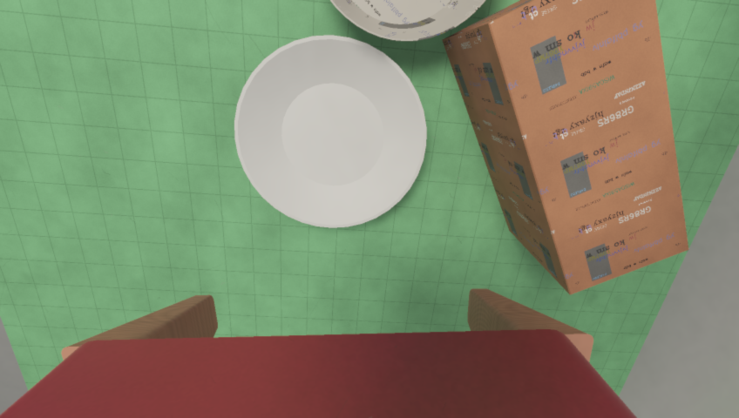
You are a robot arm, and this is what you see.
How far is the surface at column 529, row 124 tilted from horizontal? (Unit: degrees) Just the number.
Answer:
0
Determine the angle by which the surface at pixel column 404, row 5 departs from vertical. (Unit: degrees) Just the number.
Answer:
90
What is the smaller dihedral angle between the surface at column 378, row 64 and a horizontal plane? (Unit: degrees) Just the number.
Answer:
33
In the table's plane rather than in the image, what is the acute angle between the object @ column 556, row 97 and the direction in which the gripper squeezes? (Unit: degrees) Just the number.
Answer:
66
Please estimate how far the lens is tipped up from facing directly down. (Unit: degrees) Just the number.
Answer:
22
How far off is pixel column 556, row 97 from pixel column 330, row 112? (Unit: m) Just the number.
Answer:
0.19
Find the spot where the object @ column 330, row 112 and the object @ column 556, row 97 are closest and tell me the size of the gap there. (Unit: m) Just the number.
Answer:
0.04
